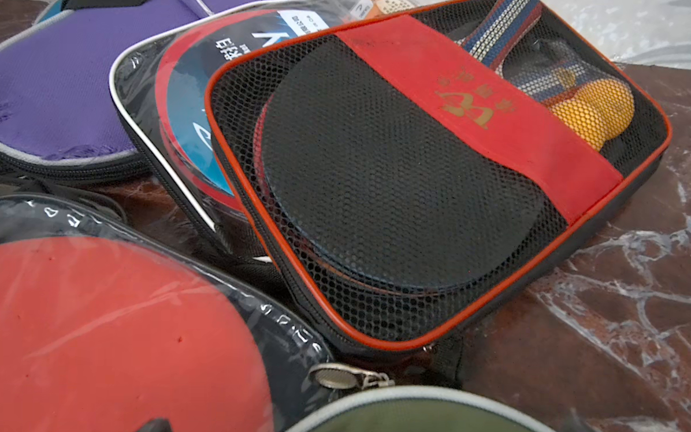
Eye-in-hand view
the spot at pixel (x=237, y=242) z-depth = 19.4 cm.
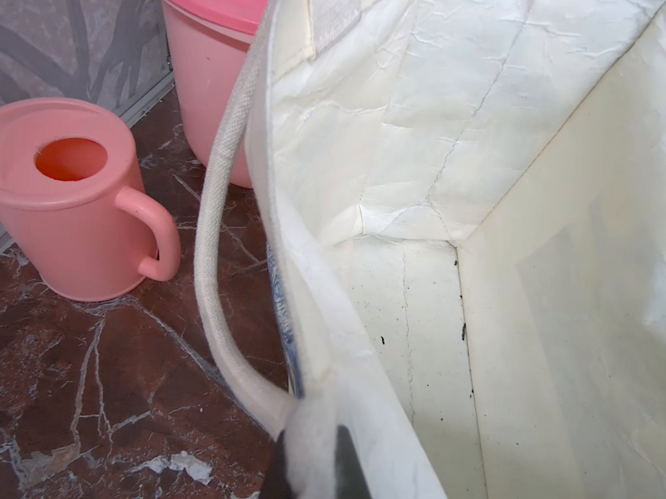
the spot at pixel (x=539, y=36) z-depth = 19.9 cm.
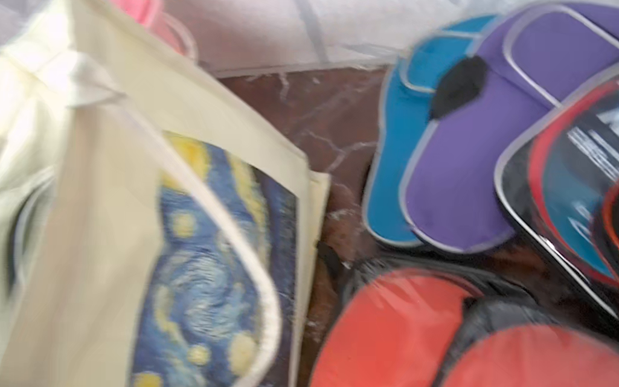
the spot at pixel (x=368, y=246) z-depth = 42.0 cm.
